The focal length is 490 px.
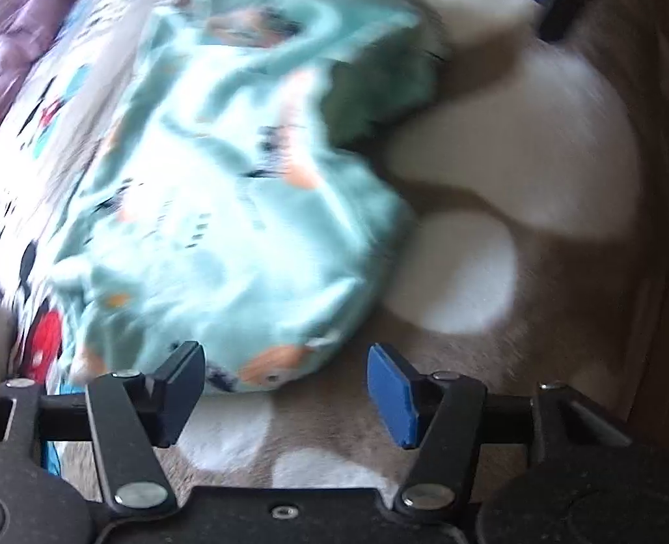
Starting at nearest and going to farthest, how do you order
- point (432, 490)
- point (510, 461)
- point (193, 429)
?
point (432, 490), point (510, 461), point (193, 429)

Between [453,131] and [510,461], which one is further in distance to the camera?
[453,131]

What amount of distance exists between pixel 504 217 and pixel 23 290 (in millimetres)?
510

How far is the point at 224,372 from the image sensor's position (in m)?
0.208

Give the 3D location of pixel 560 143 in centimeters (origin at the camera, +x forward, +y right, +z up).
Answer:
(19.0, 10.0, 5.4)

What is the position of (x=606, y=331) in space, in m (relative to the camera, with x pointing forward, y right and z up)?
(0.163, 0.104, -0.024)

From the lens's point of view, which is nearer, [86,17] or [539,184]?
[539,184]

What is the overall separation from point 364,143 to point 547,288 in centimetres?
12.4

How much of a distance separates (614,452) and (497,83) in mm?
194

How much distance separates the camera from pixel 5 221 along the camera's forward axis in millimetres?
657

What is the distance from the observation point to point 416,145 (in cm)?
23.1

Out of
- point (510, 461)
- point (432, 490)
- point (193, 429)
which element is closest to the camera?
point (432, 490)

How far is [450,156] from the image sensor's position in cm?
21.9

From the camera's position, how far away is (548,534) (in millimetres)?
53

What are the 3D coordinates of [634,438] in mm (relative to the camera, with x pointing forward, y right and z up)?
(73, 56, -31)

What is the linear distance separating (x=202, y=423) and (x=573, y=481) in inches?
8.30

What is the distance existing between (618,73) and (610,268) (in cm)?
9.4

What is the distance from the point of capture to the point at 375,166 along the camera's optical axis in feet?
0.787

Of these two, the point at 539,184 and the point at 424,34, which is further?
the point at 424,34

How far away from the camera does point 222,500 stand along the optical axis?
0.062 metres

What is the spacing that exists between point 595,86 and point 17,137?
3.468 feet

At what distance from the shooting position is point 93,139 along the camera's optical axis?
49.9 cm

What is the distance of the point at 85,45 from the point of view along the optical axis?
76.5 cm
